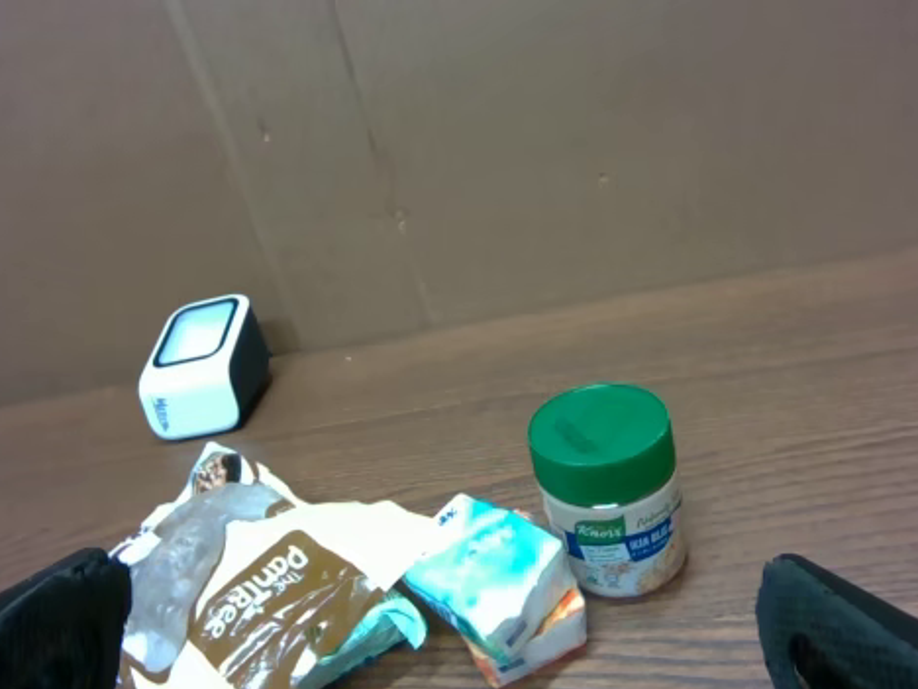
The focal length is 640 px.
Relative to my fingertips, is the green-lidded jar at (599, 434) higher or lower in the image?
Higher.

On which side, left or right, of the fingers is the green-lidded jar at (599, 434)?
Right.

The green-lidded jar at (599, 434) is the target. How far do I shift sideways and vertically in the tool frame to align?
Right: 6.2 centimeters / down: 7.9 centimeters.

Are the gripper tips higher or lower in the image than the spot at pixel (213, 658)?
Higher.

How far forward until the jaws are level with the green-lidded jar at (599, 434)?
16.9 centimeters.

